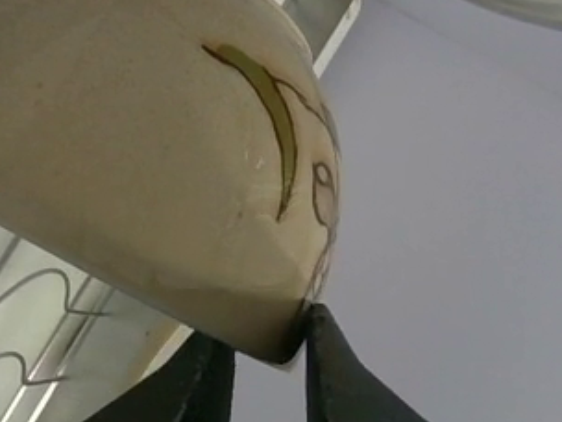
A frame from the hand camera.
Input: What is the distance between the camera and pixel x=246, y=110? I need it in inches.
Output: 5.2
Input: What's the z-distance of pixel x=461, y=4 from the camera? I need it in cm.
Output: 72.4
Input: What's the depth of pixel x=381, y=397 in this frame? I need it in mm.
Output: 97
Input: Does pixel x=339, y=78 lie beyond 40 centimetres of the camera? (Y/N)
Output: Y
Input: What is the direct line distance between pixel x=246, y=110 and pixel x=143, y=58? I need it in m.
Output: 0.020
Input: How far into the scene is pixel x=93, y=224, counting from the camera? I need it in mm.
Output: 117
